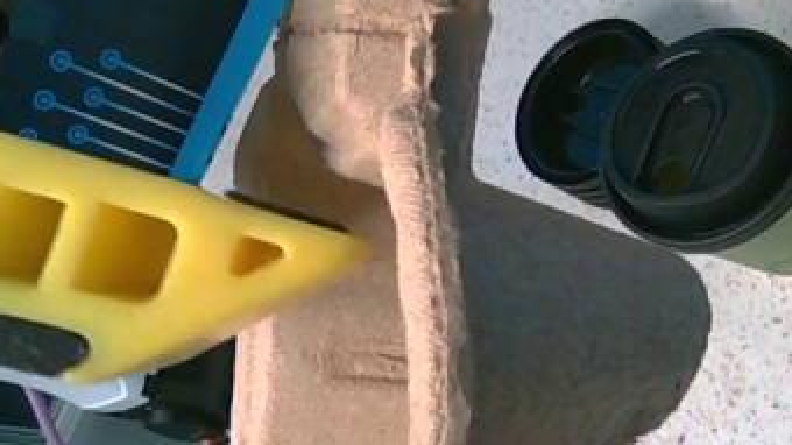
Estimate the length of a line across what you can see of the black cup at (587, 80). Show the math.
Physical size ≈ 8.9 cm
Edges: (551, 185), (609, 20)
Apparent size = √((609 - 551)² + (185 - 20)²) = 175 px
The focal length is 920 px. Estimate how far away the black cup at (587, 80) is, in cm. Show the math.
Distance = focal length · physical size / apparent size = 920 · 8.9 / 175 = 46.8 cm
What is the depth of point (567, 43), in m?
0.480
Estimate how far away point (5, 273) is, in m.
0.102
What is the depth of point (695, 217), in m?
0.334
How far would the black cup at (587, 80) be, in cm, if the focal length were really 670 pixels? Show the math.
Distance = focal length · physical size / apparent size = 670 · 8.9 / 175 = 34.1 cm
